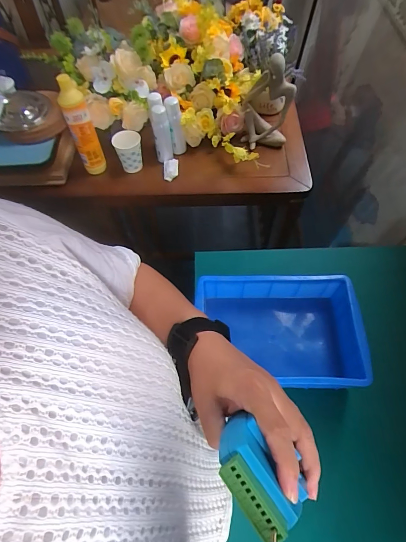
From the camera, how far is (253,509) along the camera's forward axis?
0.21 meters

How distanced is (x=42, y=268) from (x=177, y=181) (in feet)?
2.38

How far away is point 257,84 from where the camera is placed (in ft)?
2.86

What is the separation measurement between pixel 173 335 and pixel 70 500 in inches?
6.27

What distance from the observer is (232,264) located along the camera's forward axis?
2.506 feet

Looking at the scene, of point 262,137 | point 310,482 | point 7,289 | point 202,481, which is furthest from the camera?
point 262,137

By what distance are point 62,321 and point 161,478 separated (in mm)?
141

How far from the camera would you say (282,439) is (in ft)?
0.75

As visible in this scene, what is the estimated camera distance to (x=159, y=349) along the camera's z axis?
289 millimetres

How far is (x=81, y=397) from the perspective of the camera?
0.723ft

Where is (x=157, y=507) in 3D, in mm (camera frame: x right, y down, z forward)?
(-34, 176, 246)

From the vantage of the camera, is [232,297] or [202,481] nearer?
[202,481]

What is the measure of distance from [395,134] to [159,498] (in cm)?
115.1

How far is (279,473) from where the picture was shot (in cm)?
22.3

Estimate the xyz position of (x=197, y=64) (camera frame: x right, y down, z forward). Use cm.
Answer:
(-1.4, -55.6, 89.6)

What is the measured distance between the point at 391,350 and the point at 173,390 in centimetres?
57.0

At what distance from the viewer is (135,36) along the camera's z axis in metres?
0.86

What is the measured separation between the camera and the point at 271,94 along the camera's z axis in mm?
873

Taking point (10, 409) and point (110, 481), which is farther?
point (110, 481)

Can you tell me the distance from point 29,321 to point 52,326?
15 mm

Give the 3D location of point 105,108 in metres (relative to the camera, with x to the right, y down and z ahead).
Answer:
(-0.261, -0.434, 0.887)

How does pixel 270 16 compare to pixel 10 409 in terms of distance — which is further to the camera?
pixel 270 16

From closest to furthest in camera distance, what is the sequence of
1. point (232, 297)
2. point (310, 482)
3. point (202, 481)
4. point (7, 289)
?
point (7, 289), point (310, 482), point (202, 481), point (232, 297)
